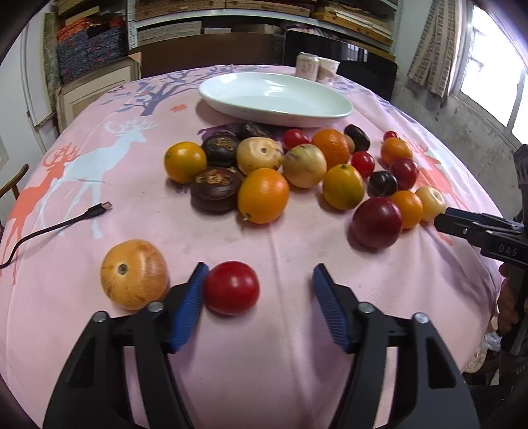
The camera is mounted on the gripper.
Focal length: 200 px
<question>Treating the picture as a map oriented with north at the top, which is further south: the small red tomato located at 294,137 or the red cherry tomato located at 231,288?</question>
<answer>The red cherry tomato</answer>
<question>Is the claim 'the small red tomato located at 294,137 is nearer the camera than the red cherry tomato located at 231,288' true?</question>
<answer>No</answer>
